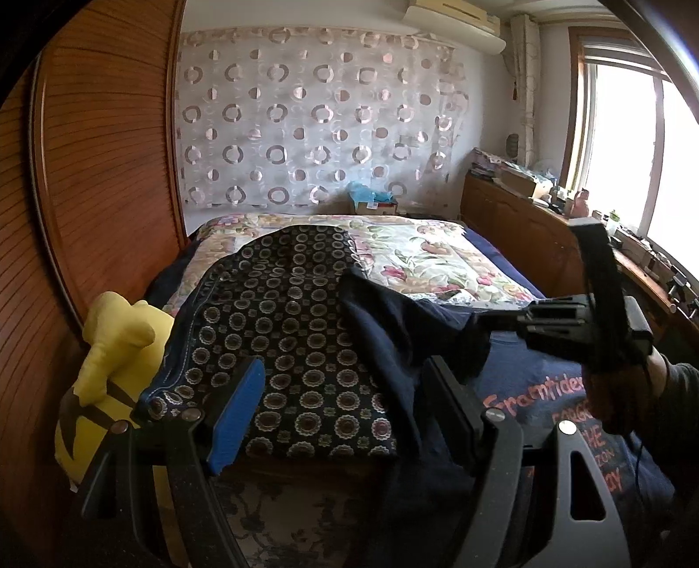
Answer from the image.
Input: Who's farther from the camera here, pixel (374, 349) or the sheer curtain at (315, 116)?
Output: the sheer curtain at (315, 116)
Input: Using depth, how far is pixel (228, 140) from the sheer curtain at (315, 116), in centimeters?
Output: 62.7 centimeters
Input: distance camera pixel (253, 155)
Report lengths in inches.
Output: 66.1 inches
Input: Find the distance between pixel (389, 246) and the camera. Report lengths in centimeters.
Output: 117.0 centimeters
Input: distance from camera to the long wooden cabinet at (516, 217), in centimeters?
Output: 156.9 centimeters
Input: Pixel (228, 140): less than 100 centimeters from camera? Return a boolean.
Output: false
